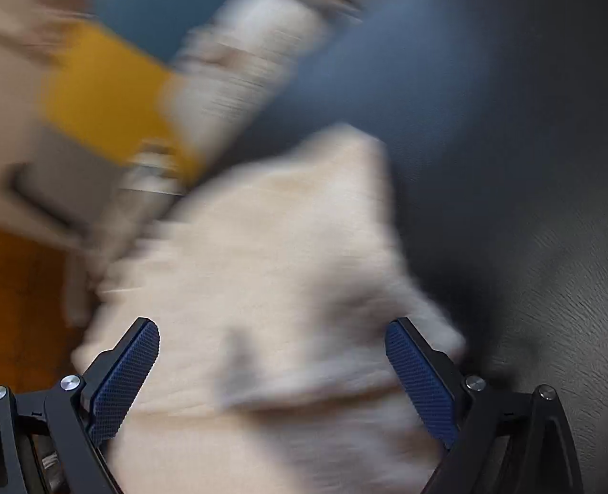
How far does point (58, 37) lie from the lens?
59.3 centimetres

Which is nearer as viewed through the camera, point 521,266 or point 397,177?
point 521,266

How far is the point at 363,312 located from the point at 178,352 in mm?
182

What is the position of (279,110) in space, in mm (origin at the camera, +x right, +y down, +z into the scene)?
(-23, -139, 278)

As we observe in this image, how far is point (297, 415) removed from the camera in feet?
0.514

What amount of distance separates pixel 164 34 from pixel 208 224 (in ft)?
2.765

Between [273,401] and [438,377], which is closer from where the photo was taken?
[438,377]

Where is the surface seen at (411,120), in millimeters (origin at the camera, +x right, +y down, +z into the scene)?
(76, -85, 179)

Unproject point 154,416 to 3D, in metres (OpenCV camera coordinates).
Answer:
(-0.152, 0.183, 0.244)

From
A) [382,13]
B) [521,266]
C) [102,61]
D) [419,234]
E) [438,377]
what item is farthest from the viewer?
[102,61]

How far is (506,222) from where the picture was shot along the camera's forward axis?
0.420 feet

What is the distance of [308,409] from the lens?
0.153 metres

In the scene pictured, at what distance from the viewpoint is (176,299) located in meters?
0.266

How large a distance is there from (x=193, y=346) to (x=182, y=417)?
73 millimetres

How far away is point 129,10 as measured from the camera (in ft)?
1.888

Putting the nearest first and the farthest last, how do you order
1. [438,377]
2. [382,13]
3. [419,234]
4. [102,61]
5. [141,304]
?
[438,377], [419,234], [382,13], [141,304], [102,61]

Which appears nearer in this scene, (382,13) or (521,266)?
(521,266)

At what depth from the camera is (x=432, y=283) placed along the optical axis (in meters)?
0.146

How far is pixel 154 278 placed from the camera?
12.21 inches

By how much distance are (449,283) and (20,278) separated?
1.917 m

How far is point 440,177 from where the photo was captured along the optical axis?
0.158 metres

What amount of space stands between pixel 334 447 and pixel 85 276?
1.223m

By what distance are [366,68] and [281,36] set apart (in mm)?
503
